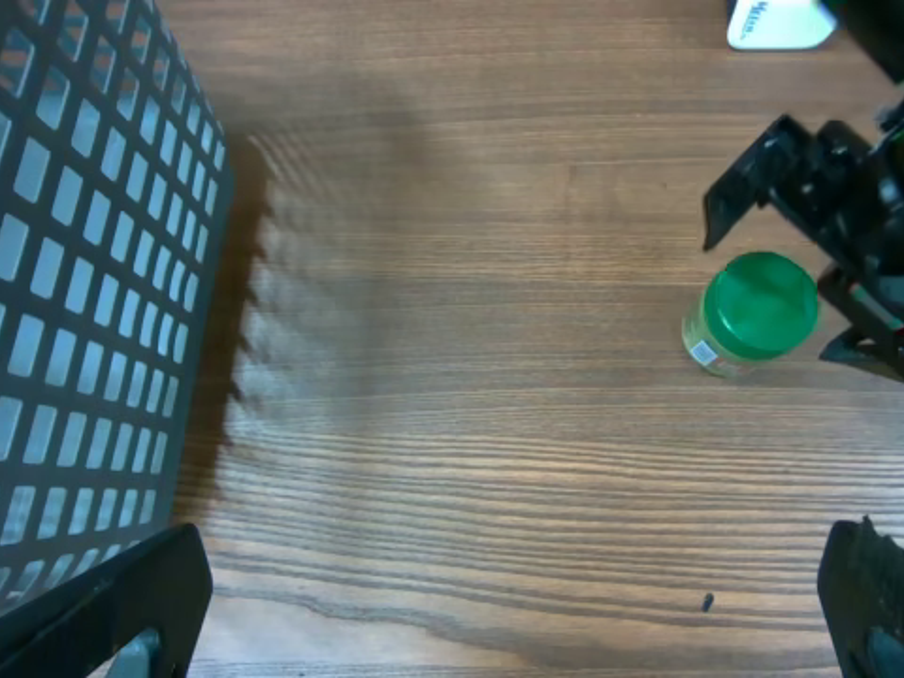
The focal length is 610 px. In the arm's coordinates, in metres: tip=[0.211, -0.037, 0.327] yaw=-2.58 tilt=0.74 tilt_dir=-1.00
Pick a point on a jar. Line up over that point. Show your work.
Jar: pixel (754, 309)
Going straight down, the gripper lands at: (519, 527)
Error right in the picture ≈ 0.144 m
Error up in the picture ≈ 0.129 m
Picture right, in the arm's axes = (cos(yaw), sin(yaw)) = (cos(-2.58), sin(-2.58)) = (-0.846, -0.533)
Picture up, in the arm's axes = (-sin(yaw), cos(yaw)) = (0.533, -0.846)
Move = error right · picture right + error up · picture up = 0.144 · (-0.846, -0.533) + 0.129 · (0.533, -0.846) = (-0.053, -0.186) m
Goal = tip + move = (0.211, -0.037) + (-0.053, -0.186) = (0.158, -0.223) m
Distance to move = √((-0.053)² + (-0.186)²) = 0.193 m
Lined up to begin with (within 0.02 m)? 0.193 ≥ 0.02, so no
